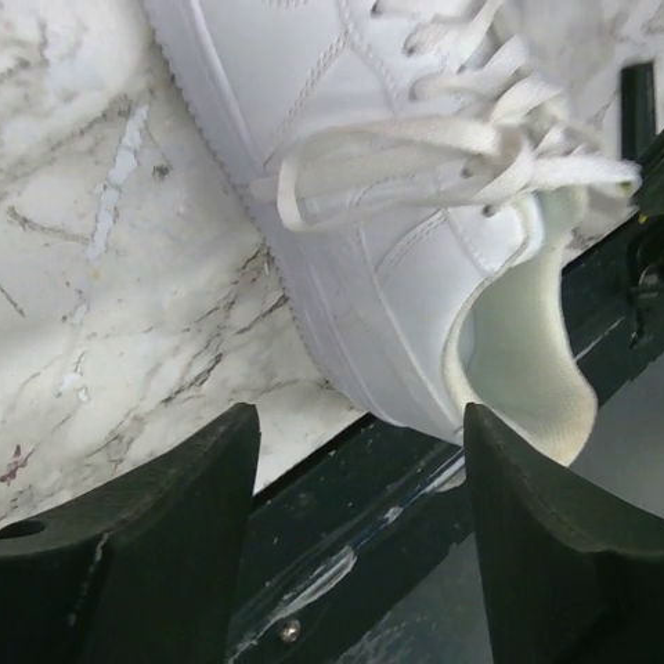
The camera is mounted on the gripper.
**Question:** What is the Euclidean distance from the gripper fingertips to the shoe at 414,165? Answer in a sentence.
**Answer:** Distance is 3.1 inches.

